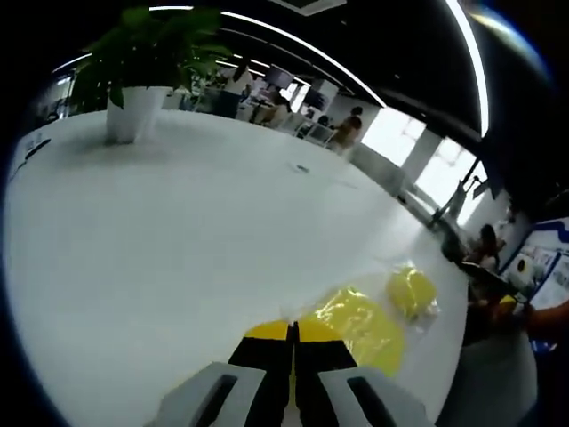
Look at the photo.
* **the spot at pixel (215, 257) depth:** 17.0 centimeters
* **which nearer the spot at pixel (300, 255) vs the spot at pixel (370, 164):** the spot at pixel (300, 255)
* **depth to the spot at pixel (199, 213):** 20.5 centimeters
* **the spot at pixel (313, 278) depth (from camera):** 20.7 centimeters
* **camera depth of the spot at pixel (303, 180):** 44.9 centimeters
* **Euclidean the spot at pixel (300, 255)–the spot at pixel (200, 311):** 13.5 centimeters
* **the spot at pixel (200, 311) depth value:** 12.3 centimeters
